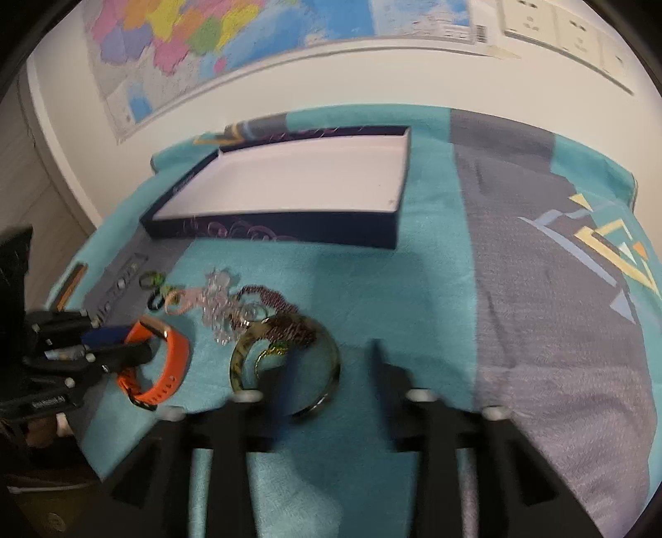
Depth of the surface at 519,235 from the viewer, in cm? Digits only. 15.9
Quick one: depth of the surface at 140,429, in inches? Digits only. 4.6
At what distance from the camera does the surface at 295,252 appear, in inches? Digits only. 7.5
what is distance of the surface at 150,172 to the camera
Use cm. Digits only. 56.3
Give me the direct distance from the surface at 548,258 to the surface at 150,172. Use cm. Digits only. 88.8
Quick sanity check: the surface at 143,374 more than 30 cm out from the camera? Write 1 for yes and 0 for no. 0
